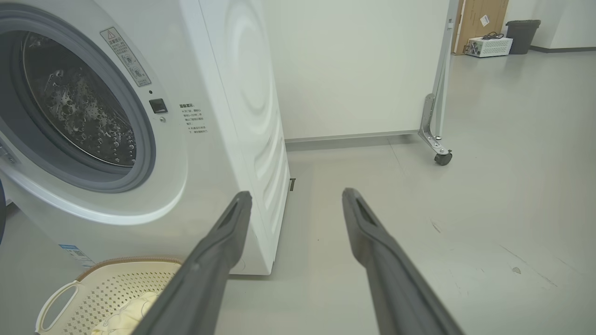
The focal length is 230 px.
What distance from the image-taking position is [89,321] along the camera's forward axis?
493 millimetres

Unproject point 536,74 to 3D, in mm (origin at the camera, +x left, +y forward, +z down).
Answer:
(-1732, 1596, -659)

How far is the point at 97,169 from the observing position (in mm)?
481

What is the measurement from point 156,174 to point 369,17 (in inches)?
31.69

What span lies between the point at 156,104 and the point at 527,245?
0.89m

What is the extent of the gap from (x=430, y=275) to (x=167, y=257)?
609mm

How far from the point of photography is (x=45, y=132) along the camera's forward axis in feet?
1.49

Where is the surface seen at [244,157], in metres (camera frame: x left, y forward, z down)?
(0.097, 0.431, -0.016)

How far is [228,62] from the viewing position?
1.222 ft

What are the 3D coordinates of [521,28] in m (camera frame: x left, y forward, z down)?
(-2.144, 2.096, -1.311)

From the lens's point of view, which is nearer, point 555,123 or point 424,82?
point 424,82

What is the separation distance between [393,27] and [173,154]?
2.669ft

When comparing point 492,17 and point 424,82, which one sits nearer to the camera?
point 424,82

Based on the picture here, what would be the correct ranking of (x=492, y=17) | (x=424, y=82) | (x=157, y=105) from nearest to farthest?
1. (x=157, y=105)
2. (x=424, y=82)
3. (x=492, y=17)

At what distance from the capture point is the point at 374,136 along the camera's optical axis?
40.49 inches

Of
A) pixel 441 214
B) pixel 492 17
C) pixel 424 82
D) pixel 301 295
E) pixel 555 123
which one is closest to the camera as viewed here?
pixel 301 295

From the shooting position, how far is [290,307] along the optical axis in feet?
1.73

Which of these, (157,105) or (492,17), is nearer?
(157,105)

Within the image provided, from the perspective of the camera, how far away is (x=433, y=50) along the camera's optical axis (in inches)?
32.53

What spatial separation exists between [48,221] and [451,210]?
108.4 centimetres

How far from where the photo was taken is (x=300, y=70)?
885mm

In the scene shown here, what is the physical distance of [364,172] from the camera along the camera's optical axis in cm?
91.1

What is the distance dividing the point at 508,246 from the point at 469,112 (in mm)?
899
